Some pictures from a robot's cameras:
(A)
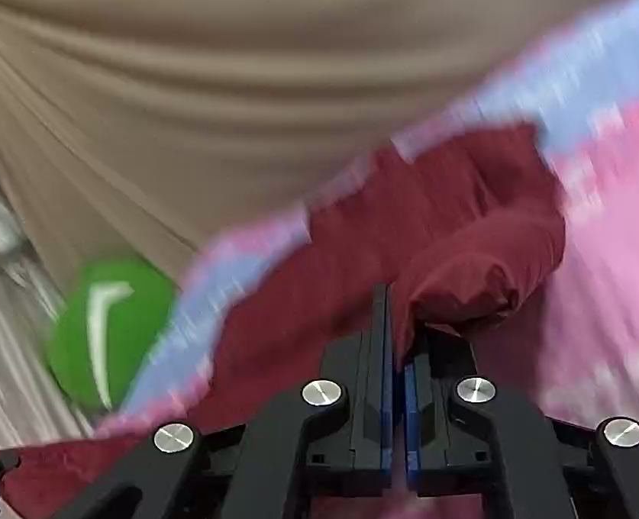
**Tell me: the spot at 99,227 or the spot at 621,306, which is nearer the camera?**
the spot at 621,306

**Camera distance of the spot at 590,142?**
about 40.5 cm

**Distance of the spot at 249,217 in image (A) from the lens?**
about 88.4 cm

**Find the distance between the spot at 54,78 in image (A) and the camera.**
about 75.4 cm

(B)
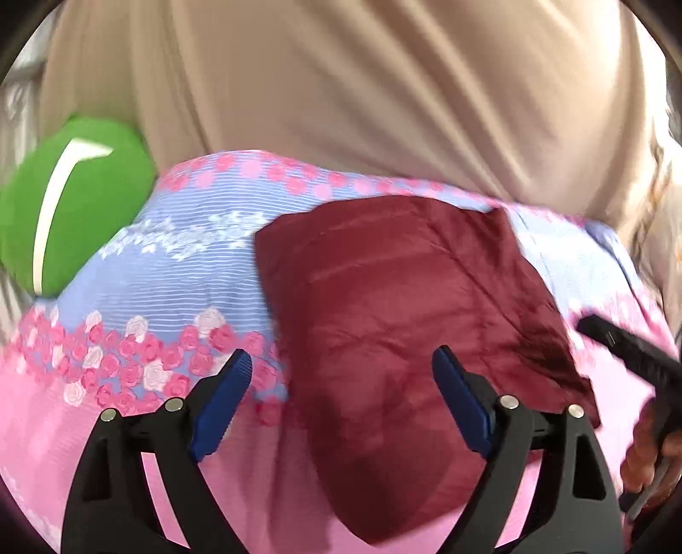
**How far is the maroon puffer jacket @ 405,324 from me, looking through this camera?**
about 19.7 cm

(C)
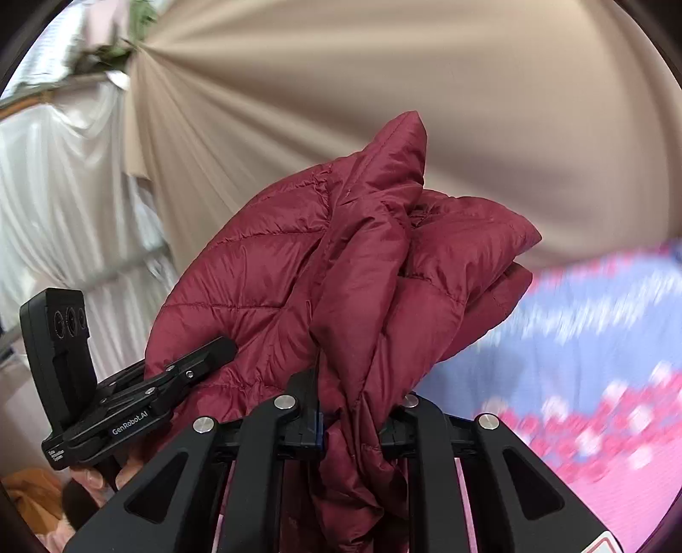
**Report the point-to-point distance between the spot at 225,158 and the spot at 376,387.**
about 60.3 cm

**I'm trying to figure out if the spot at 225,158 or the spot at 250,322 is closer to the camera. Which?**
the spot at 250,322

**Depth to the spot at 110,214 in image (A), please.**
about 91.6 cm

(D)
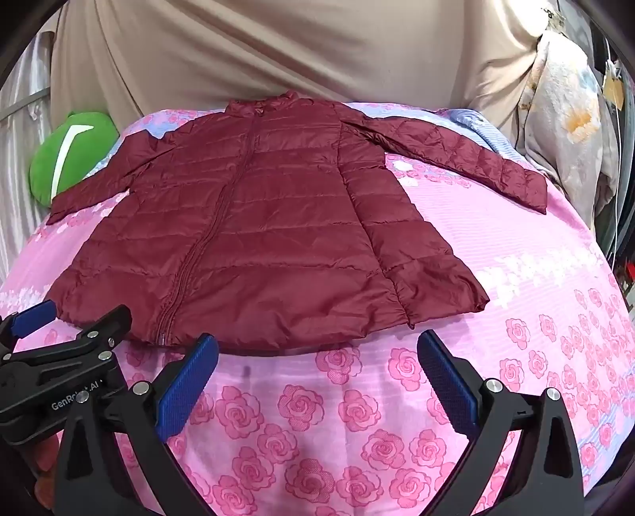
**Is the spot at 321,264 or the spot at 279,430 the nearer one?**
the spot at 279,430

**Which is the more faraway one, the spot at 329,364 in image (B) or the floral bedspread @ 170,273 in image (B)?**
the floral bedspread @ 170,273 in image (B)

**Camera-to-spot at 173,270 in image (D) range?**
about 20.0 cm

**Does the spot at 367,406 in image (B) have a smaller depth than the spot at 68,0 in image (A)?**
yes

